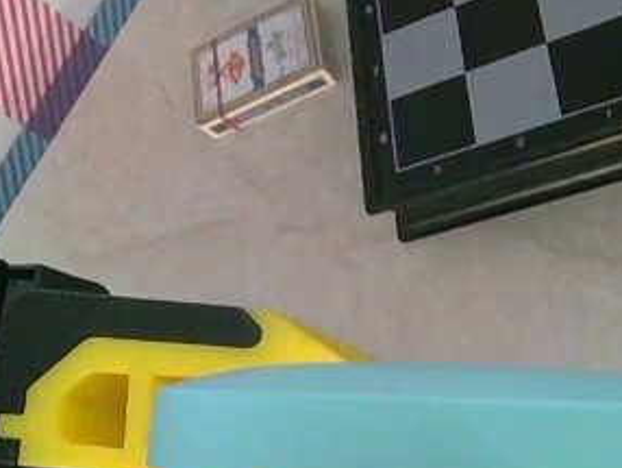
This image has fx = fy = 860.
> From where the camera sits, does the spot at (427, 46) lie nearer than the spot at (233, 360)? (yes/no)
no
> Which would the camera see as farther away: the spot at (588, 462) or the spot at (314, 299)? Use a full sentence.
Comparing the spot at (314, 299) and the spot at (588, 462), the more distant object is the spot at (314, 299).
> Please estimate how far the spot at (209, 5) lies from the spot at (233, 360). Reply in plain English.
Straight-line distance, the spot at (209, 5) to the spot at (233, 360): 20.0 inches.
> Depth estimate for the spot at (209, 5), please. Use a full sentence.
The range from the camera to the spot at (209, 5) is 23.3 inches.
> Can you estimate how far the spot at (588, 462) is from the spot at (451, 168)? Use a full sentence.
In the real scene, the spot at (451, 168) and the spot at (588, 462) are separated by 13.5 inches, point to point.
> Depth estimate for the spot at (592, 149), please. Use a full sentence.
The range from the camera to the spot at (592, 149) is 14.7 inches.
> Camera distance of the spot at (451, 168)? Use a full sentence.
The camera is separated from the spot at (451, 168) by 15.8 inches.
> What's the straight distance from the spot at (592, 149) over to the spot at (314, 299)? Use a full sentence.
A string stretched from the spot at (592, 149) to the spot at (314, 299) would measure 6.6 inches.
